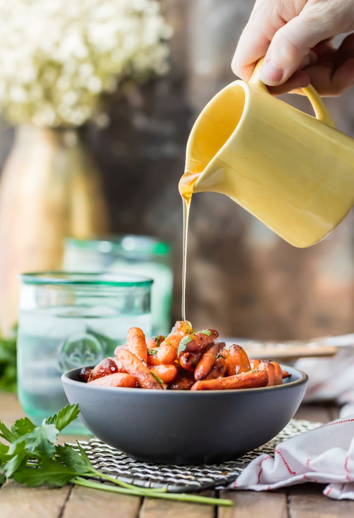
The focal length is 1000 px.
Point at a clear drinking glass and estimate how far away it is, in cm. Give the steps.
Pixel: (71, 329)
Endpoints: (19, 398), (119, 275)
Span in pixels = sqrt((119 - 19)^2 + (398 - 275)^2) = 159 px
Actual span: about 11.9 cm
Distance from the camera = focal length * actual span / span in pixels = 1000 * 11.9 / 159 = 74.8 cm
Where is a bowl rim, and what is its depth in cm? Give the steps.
Pixel: (154, 390)
Endpoints: (63, 382), (307, 380)
Span in pixels = sqrt((307 - 63)^2 + (382 - 380)^2) = 244 px
Actual span: about 15.4 cm
Distance from the camera = focal length * actual span / span in pixels = 1000 * 15.4 / 244 = 63.1 cm
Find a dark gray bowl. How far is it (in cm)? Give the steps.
Pixel: (186, 419)
Endpoints: (80, 417), (295, 411)
Span in pixels = sqrt((295 - 80)^2 + (417 - 411)^2) = 215 px
Actual span: about 13.1 cm
Distance from the camera = focal length * actual span / span in pixels = 1000 * 13.1 / 215 = 60.9 cm
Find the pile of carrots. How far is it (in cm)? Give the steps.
Pixel: (183, 363)
Endpoints: (83, 367), (288, 374)
Span in pixels = sqrt((288 - 83)^2 + (374 - 367)^2) = 205 px
Actual span: about 13.0 cm
Distance from the camera = focal length * actual span / span in pixels = 1000 * 13.0 / 205 = 63.4 cm
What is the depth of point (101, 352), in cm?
75.3
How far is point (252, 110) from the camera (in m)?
0.669
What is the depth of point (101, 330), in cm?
75.5
